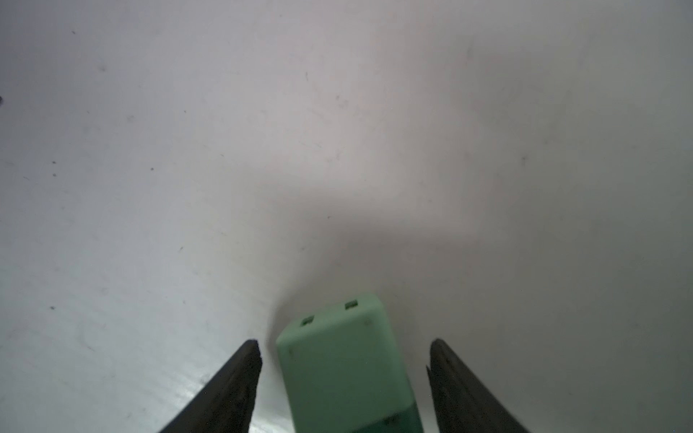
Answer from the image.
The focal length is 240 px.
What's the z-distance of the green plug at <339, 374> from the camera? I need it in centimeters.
Around 8.4cm.
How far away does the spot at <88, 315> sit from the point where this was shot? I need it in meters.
Close to 0.101m.
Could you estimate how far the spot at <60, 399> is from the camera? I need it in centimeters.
9.9cm or so.
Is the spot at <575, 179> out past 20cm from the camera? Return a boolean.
false
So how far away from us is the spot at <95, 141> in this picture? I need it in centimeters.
About 10.9cm.
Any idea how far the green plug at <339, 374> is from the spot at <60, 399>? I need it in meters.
~0.116m
